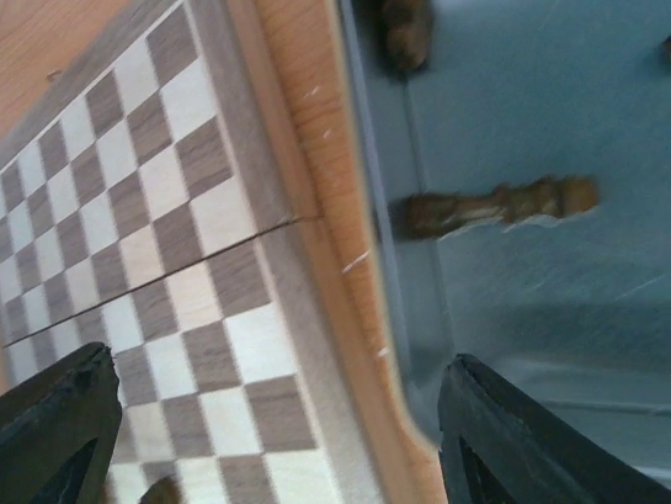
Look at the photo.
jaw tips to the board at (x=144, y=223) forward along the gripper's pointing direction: 146 mm
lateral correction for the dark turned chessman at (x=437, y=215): Right
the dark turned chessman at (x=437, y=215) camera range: 161 mm
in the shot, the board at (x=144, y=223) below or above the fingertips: Above
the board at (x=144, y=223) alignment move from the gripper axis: 72 mm left / 51 mm down
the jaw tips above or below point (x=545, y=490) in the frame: Above
